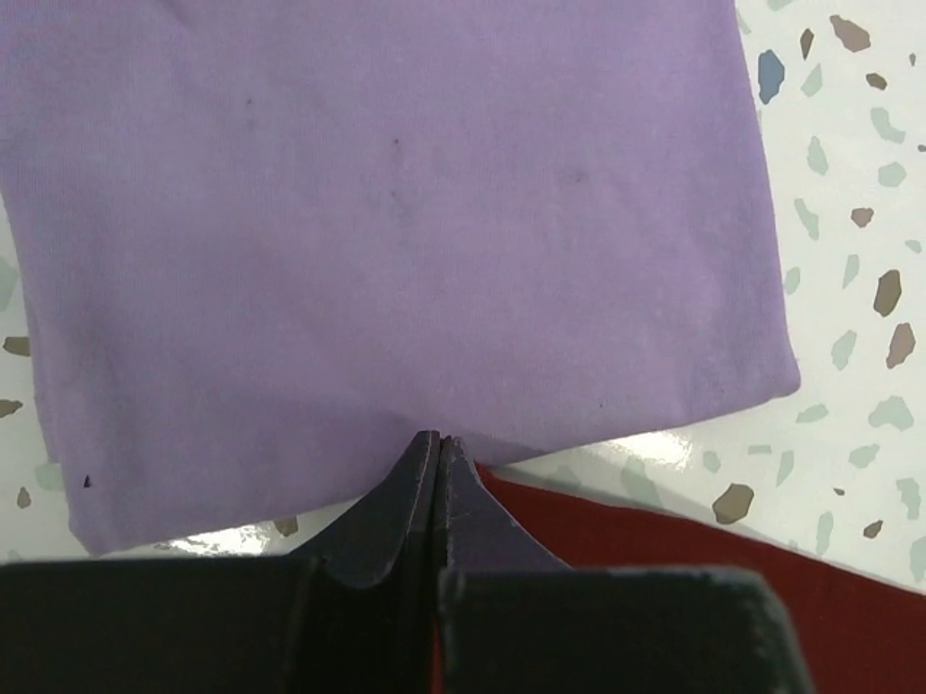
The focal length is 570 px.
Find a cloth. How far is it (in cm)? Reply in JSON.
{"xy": [320, 232], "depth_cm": 17.1}
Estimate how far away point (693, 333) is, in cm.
19.5
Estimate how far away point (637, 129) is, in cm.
18.8
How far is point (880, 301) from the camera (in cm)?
23.4
